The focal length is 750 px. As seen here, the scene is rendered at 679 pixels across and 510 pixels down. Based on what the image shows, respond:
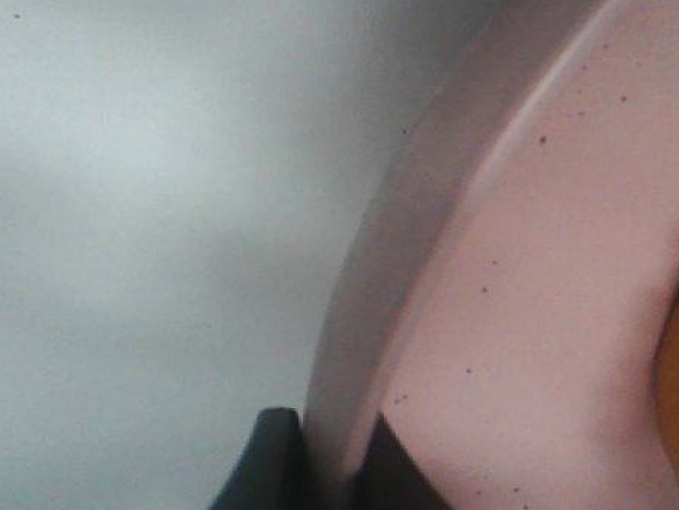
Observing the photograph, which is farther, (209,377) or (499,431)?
(209,377)

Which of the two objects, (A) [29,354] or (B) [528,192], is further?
(A) [29,354]

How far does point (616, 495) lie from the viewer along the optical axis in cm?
15.8

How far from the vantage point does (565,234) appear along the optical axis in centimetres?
13.0

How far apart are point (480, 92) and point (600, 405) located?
9.0 centimetres

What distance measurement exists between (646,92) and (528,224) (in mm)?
27

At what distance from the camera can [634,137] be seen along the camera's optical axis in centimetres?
12.5

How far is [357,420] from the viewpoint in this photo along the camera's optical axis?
88mm

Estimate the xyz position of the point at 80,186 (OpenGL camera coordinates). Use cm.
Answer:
(-6.0, 1.6, -17.1)

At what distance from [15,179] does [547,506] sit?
13.2cm

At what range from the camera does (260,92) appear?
0.598 ft

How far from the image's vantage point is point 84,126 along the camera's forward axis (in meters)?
0.17

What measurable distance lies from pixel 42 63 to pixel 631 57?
11.6cm

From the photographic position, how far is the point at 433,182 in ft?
0.28

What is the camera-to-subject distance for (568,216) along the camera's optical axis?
128 mm

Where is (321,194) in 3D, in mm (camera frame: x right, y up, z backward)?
(-5, 16, -200)

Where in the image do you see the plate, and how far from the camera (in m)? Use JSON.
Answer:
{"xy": [529, 276], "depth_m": 0.131}

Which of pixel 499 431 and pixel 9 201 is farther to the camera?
pixel 9 201
